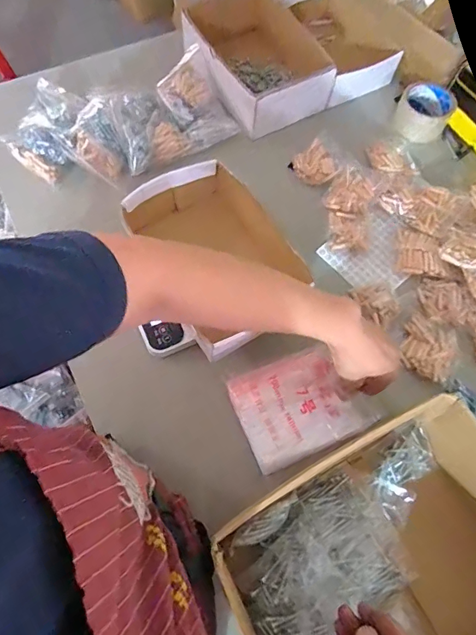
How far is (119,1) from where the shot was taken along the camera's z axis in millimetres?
2093

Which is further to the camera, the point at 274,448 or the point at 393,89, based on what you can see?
the point at 393,89

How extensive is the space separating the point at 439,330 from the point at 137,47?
0.751 metres

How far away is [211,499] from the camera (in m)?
0.530

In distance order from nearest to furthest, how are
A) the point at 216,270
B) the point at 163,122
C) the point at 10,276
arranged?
1. the point at 10,276
2. the point at 216,270
3. the point at 163,122

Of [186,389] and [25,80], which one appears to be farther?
[25,80]

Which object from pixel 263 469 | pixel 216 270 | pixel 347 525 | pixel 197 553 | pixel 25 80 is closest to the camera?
pixel 216 270

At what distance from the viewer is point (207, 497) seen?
0.532m

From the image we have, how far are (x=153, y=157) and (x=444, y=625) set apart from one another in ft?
2.493

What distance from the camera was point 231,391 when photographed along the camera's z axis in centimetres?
57.3

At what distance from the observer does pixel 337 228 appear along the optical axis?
655mm

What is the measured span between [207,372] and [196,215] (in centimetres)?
24.1

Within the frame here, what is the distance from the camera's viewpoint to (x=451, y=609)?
0.543 m

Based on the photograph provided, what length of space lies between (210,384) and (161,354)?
7.8cm

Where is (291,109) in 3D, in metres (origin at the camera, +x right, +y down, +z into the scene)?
(0.093, -0.363, 0.735)

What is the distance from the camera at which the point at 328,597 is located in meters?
0.432

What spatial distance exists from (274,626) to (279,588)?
32 millimetres

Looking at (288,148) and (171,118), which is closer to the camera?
(171,118)

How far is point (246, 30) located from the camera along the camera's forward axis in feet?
2.713

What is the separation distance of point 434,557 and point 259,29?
0.953 m

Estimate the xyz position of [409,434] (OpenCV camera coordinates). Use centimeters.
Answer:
(21.2, 14.5, 53.1)

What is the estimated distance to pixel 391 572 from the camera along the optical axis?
19.64 inches

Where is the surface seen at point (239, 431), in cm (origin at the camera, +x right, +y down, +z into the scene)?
(0.1, 14.9, 56.2)
